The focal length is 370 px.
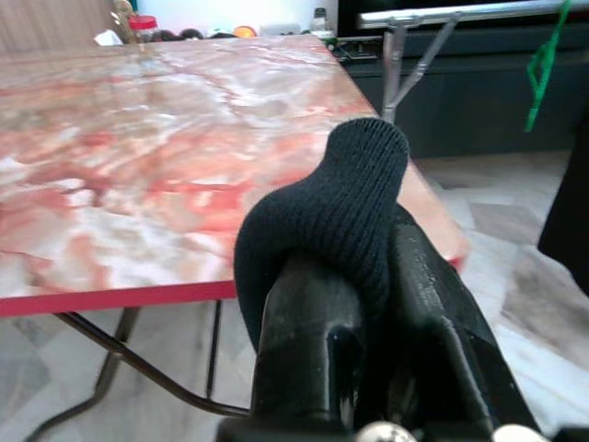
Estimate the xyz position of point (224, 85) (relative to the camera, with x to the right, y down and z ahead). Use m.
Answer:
(-0.108, -0.199, 0.564)

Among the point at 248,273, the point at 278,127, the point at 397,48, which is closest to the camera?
the point at 248,273

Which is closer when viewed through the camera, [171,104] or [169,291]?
[169,291]

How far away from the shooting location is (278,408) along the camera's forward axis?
65mm

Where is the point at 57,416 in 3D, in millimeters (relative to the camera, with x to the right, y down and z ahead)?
(-516, 437, 801)

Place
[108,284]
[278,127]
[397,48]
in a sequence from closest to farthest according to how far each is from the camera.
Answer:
[108,284], [278,127], [397,48]

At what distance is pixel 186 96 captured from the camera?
20.69 inches

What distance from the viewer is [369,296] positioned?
2.42 inches

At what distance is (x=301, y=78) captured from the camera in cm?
58.4

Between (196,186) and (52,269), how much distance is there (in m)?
0.120

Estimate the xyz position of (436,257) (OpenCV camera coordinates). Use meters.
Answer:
(0.027, 0.008, 0.069)

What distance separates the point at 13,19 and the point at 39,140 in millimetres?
788

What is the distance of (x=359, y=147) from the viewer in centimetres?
7.7

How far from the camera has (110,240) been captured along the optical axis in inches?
9.93

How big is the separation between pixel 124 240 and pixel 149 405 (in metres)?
0.838

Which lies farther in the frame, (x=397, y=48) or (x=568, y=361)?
(x=568, y=361)

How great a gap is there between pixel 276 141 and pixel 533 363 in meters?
1.028

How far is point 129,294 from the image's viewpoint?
0.218 m

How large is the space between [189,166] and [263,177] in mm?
75

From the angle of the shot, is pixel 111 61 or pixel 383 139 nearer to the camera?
pixel 383 139

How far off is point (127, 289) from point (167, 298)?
0.024 meters

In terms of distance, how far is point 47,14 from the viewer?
0.994 m

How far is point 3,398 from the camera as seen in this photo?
0.947m
